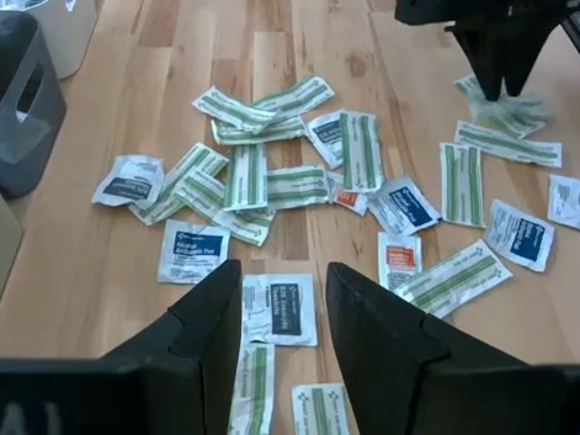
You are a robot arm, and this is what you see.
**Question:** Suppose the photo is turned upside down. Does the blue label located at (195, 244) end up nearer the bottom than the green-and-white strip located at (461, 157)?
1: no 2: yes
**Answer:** 1

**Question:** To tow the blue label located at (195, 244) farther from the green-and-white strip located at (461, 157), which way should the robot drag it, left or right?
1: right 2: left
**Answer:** 2

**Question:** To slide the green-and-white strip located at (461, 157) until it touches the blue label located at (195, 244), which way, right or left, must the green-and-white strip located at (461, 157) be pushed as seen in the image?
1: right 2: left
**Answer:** 2

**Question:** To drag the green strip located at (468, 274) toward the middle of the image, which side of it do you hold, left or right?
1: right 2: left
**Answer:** 2

